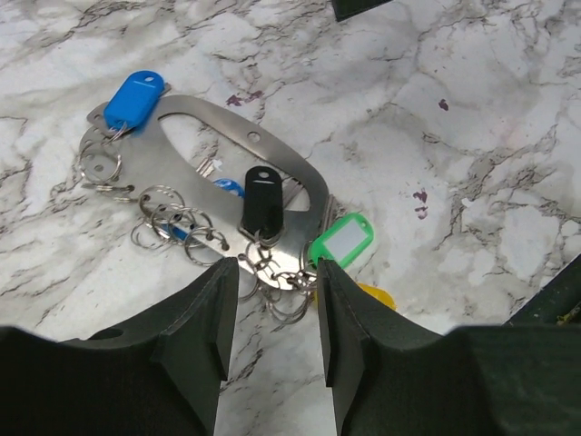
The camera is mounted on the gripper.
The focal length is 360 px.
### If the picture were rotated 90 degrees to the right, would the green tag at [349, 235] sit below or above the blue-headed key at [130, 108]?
Below.

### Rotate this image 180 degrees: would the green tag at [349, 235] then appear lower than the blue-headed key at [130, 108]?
No.

